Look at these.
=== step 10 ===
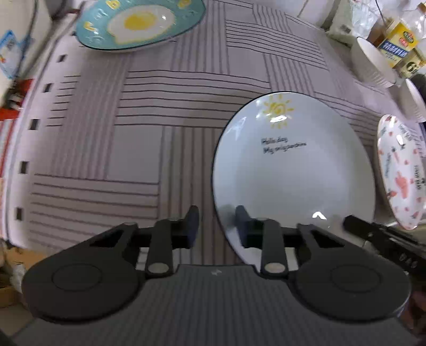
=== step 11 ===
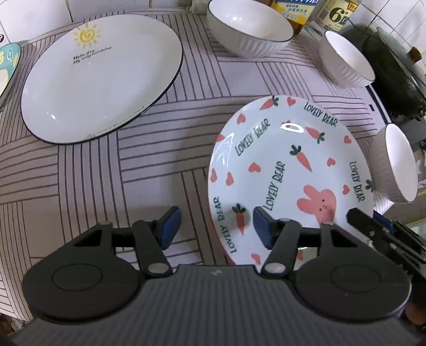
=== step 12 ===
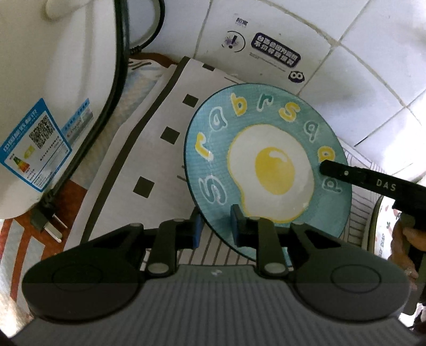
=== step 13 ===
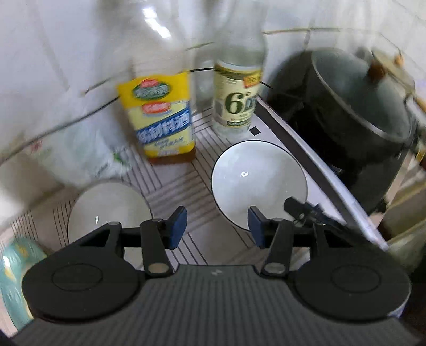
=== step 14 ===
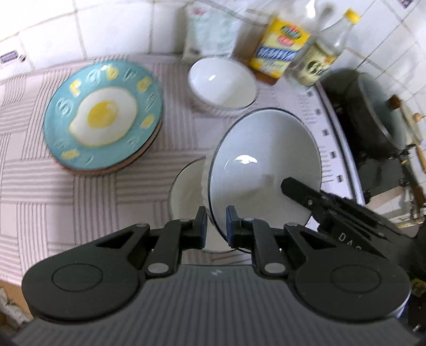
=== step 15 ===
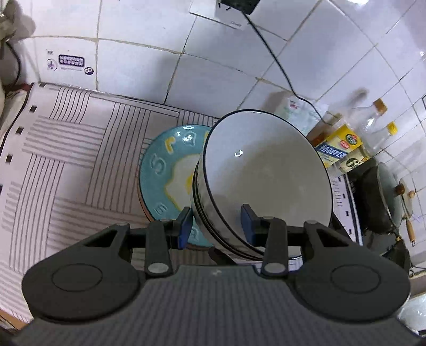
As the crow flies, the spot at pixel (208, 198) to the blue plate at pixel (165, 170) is 19 cm.
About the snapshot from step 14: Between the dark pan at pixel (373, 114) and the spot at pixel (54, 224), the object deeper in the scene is the dark pan at pixel (373, 114).
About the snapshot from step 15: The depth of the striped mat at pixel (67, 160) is 29 cm.
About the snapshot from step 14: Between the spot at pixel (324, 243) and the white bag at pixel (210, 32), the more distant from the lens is the white bag at pixel (210, 32).
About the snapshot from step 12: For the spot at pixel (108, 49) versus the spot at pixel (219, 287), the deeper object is the spot at pixel (108, 49).
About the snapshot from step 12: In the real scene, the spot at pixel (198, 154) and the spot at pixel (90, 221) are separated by 11 cm, point to point.
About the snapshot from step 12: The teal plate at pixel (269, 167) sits 18 cm from the camera.
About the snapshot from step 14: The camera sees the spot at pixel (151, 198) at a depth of 28 cm.
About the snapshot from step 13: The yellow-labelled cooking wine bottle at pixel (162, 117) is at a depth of 21 cm.
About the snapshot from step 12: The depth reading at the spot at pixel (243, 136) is 18 cm.
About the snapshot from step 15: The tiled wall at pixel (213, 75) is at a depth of 33 cm.
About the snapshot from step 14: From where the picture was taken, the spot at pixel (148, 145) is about 26 cm away.
